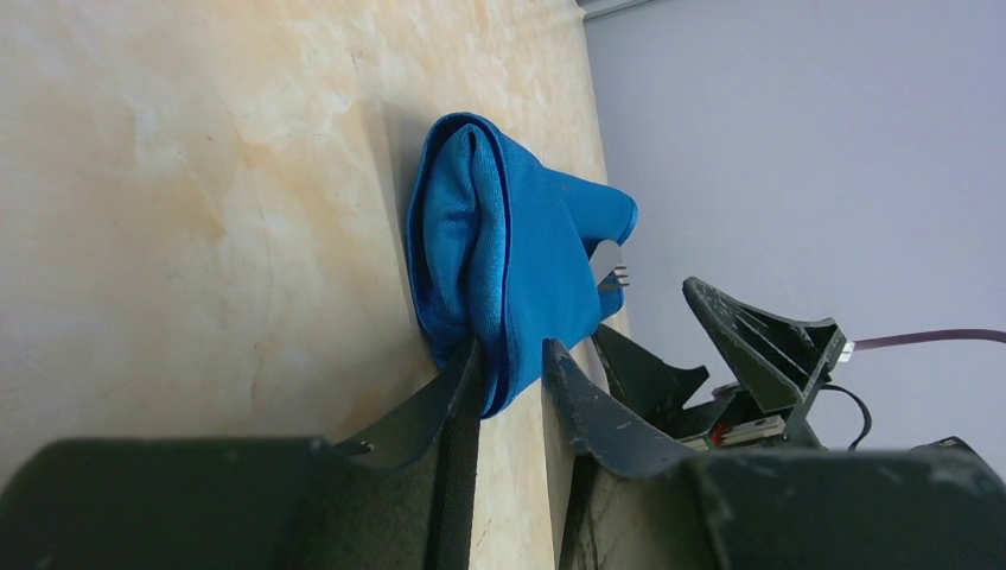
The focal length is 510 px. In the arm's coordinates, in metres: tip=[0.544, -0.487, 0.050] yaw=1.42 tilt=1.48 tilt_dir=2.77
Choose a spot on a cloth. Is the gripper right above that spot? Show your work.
Cloth: at (508, 220)
Where the gripper would land: (511, 351)
Gap right in the picture ≈ -0.022 m
Gap up in the picture ≈ 0.030 m
Picture right, in the arm's axes = (cos(yaw), sin(yaw)) = (cos(1.42), sin(1.42)) = (0.150, 0.989)
Picture up, in the arm's axes = (-sin(yaw), cos(yaw)) = (-0.989, 0.150)
Move = gap right × picture right + gap up × picture up = -0.022 × (0.150, 0.989) + 0.030 × (-0.989, 0.150) = (-0.033, -0.017) m
New position = tip + move = (0.544, -0.487) + (-0.033, -0.017) = (0.511, -0.504) m
Distance to move = √((-0.033)² + (-0.017)²) = 0.037 m
Lined up (within 0.02 m)? 0.037 ≥ 0.02, so no
